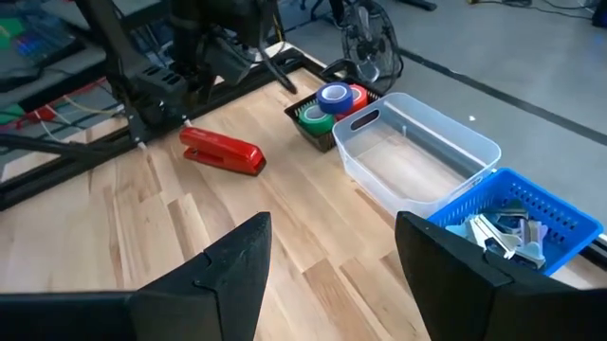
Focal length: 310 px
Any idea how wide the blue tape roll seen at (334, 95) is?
6.2 cm
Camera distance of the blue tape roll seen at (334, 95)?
54.3 cm
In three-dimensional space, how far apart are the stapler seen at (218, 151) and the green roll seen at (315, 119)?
18.0 cm
